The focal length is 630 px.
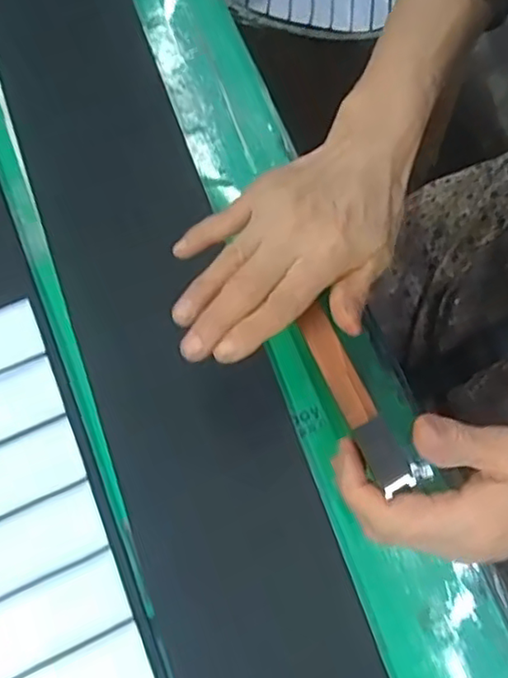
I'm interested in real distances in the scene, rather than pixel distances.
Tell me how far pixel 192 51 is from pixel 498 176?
240 mm

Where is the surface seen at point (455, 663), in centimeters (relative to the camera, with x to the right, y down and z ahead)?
(10.4, 16.2, 32.9)

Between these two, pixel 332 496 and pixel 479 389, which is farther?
pixel 479 389

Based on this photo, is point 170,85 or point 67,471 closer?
point 67,471

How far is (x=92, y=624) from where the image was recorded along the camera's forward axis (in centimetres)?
35.0

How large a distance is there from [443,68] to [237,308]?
0.560ft

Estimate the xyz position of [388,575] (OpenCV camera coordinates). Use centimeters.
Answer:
(7.3, 12.2, 34.1)

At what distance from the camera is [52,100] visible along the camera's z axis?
0.48 m

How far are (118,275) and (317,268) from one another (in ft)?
0.98

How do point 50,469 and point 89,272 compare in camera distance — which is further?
point 89,272

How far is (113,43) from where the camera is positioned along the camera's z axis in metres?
0.47

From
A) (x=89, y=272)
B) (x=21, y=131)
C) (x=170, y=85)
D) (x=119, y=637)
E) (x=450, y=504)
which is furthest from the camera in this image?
(x=89, y=272)

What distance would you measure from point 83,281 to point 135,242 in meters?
0.05

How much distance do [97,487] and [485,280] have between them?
0.28 metres

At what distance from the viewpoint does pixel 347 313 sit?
0.994ft

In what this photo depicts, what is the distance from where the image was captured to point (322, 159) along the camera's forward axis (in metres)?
0.32

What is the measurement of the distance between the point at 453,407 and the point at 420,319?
0.237 feet

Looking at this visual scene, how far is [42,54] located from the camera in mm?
463

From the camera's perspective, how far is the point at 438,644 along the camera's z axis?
33.2 cm

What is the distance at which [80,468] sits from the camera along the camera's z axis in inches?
14.46

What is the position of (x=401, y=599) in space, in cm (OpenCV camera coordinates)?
(7.8, 13.4, 33.9)

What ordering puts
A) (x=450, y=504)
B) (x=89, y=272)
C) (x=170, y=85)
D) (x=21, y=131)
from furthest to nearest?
(x=89, y=272)
(x=21, y=131)
(x=170, y=85)
(x=450, y=504)

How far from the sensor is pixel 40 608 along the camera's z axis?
0.35 metres
